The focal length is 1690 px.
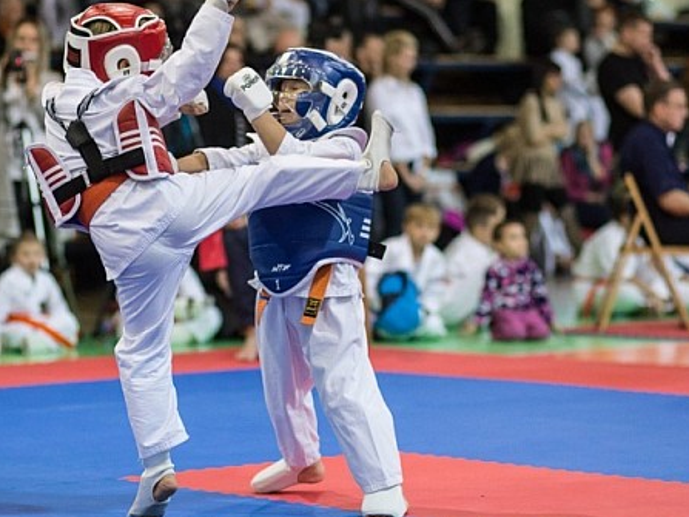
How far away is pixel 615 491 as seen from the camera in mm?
5328

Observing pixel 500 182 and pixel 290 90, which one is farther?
pixel 500 182

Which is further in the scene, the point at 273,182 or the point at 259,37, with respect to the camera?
the point at 259,37

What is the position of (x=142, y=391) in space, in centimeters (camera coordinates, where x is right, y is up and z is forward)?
(-58, -38, 485)

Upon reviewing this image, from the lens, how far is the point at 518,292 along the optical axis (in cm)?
1050

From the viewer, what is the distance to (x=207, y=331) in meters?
10.5

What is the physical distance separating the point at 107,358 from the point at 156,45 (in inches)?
198

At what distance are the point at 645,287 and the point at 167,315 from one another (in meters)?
7.07

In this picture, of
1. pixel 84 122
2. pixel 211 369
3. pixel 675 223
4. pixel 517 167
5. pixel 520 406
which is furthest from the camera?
pixel 517 167

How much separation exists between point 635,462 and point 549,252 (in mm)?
8863

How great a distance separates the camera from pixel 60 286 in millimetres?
10779

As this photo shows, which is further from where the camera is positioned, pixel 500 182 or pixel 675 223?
pixel 500 182

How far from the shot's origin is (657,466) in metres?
5.82

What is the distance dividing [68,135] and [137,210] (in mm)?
301

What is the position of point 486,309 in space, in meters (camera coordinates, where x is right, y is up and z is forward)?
(0.89, -0.32, 10.69)

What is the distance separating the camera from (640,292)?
11.9 metres

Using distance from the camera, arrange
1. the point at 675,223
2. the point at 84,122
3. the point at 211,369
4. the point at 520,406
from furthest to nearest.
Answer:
the point at 675,223 > the point at 211,369 > the point at 520,406 > the point at 84,122

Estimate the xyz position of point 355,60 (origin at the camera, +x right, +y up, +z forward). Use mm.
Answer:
(82, 1507, 12891)

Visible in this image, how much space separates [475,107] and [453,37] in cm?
77

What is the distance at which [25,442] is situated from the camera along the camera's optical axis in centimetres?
660

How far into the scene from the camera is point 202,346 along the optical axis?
409 inches

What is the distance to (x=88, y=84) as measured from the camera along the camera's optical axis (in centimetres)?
487

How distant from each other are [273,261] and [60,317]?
534 centimetres
